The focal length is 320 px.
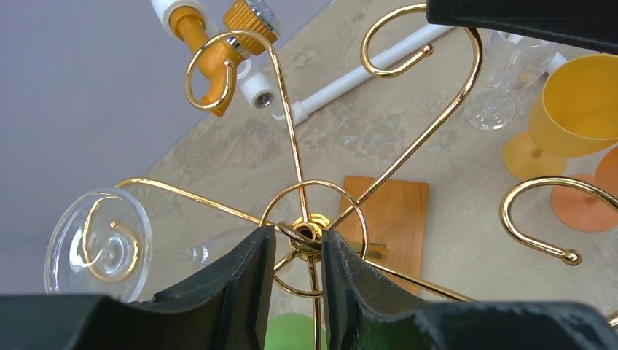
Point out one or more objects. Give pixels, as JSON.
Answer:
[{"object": "small knob", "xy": [304, 234]}, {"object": "wine glass", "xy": [98, 244]}]

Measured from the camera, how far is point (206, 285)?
0.254ft

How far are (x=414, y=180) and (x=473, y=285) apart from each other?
0.520 ft

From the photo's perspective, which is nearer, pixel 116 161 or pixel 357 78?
pixel 357 78

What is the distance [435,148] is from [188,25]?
36.3cm

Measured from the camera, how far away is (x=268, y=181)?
53.3cm

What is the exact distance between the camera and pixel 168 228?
56.7 cm

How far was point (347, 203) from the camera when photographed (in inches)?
18.42

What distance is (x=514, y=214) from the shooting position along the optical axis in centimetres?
41.3

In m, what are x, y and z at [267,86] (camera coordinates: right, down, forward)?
(-0.057, -0.112, 0.394)

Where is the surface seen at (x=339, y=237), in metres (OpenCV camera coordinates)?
(0.010, 0.023, 0.121)

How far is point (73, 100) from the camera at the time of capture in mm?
453

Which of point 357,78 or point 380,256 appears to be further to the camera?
point 357,78

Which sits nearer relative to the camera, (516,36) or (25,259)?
(516,36)

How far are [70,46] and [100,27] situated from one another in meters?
0.045

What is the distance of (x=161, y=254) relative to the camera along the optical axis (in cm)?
55.4

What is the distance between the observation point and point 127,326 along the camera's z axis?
0.121 feet

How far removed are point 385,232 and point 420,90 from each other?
9.19 inches
